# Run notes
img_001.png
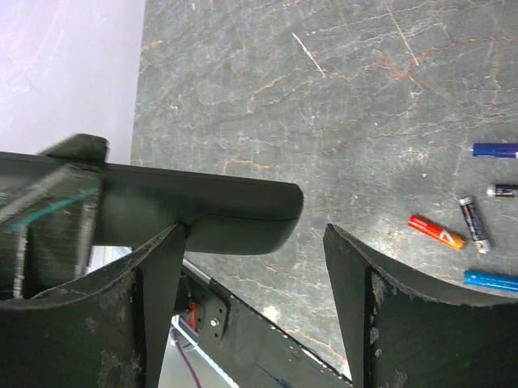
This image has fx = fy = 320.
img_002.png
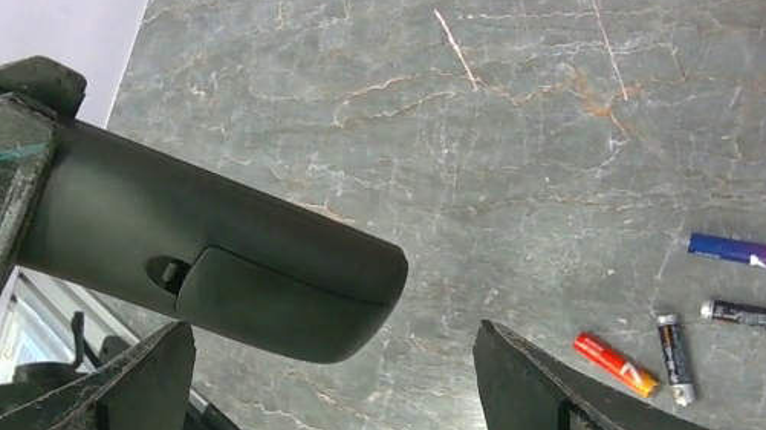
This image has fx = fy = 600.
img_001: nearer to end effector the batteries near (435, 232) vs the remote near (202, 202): The remote
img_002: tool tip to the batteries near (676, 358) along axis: 61 millimeters
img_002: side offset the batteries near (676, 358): Right by 163 millimeters
